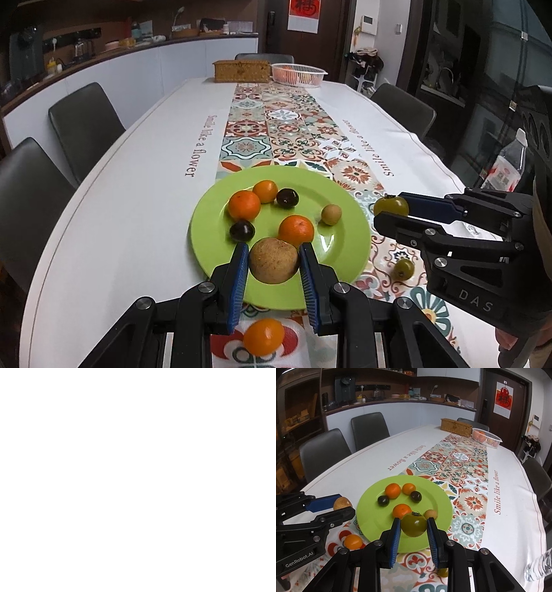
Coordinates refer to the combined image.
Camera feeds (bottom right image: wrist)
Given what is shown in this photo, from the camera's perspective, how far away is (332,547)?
0.176 metres

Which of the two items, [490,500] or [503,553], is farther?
[490,500]

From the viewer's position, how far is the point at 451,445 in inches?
24.61

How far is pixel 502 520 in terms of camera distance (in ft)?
0.801

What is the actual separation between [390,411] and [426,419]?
819 mm

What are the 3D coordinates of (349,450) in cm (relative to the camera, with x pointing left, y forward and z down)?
(49.4, 78.2, -23.7)

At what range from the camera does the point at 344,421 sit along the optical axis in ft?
2.609

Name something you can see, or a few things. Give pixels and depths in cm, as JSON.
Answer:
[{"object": "green tomato", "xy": [414, 525], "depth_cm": 10.5}]

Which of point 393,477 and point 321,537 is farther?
point 393,477

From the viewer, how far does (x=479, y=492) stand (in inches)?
13.02

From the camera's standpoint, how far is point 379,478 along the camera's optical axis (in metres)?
0.365

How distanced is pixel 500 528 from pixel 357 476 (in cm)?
47.1

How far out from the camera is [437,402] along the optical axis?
1607 millimetres

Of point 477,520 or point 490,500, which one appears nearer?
point 477,520

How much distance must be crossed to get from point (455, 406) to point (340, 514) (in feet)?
6.508

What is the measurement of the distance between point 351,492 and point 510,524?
0.478m

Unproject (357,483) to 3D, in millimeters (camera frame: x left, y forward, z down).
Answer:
(180, 344, 9)

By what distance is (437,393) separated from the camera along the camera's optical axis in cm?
167.2
